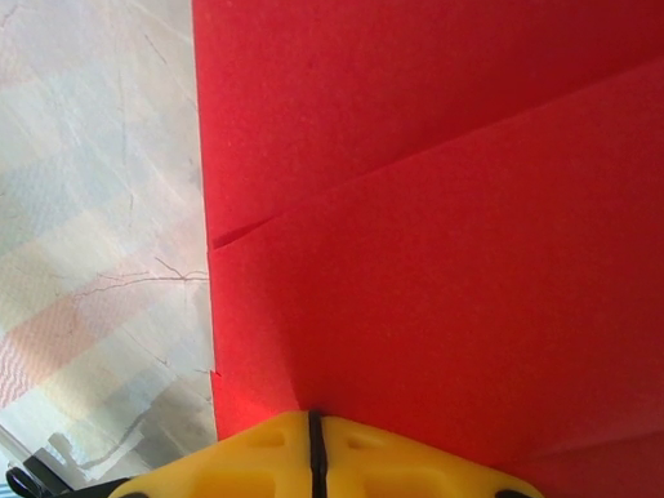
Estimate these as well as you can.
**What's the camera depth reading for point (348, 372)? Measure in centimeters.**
The z-distance from the camera to point (348, 372) is 7.6cm.

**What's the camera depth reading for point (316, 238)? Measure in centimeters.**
The z-distance from the camera to point (316, 238) is 6.5cm.

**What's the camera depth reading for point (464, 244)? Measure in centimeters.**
The z-distance from the camera to point (464, 244) is 5.3cm.

